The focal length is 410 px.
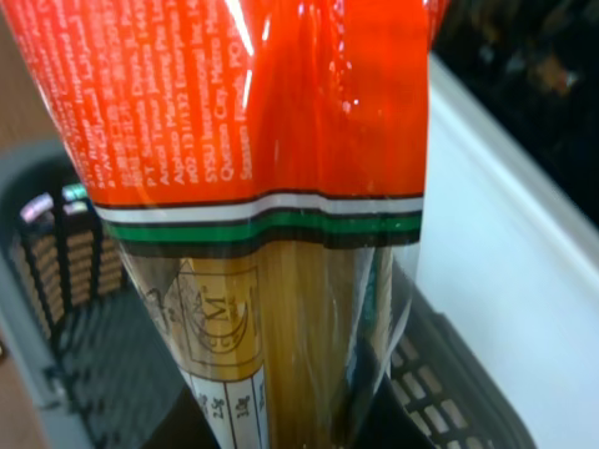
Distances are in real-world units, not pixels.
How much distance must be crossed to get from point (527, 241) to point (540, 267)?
0.029 metres

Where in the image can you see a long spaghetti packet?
(250, 149)

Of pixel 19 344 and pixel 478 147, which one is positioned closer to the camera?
pixel 19 344

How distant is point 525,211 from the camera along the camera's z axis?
0.413 m

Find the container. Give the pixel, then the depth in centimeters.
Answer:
[25,213], 29.0 centimeters

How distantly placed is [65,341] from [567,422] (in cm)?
52.7

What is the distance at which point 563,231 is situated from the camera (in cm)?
39.5

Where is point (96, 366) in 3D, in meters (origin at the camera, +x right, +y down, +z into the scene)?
(-0.205, 0.143, 0.412)

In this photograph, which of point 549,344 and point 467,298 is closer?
point 549,344

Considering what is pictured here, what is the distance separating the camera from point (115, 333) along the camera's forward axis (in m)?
0.434

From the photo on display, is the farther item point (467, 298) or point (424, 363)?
point (467, 298)

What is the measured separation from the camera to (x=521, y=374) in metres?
0.445

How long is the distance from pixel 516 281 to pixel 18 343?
0.441 metres

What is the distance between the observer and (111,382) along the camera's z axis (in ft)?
1.347

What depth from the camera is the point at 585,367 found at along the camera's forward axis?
1.279 ft

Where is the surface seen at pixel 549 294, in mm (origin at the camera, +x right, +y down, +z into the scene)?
(256, 72, 406)

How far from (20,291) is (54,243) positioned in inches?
3.39

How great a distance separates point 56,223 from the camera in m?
0.320

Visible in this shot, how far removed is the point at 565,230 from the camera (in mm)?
395
